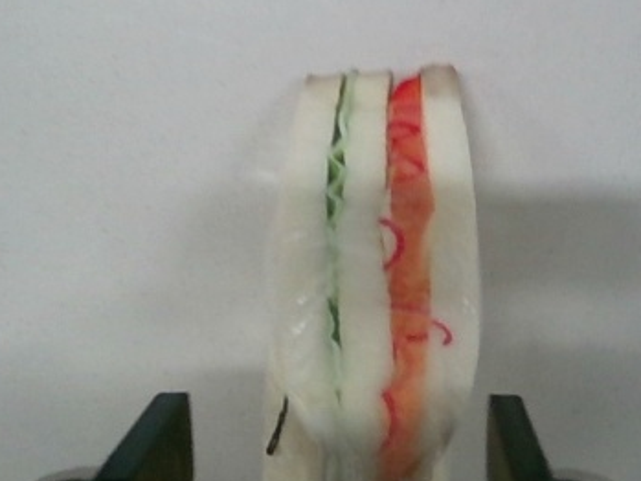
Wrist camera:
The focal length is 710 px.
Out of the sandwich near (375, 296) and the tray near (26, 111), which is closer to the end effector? The sandwich
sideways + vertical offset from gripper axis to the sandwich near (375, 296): 0.7 cm to the right; 2.8 cm up
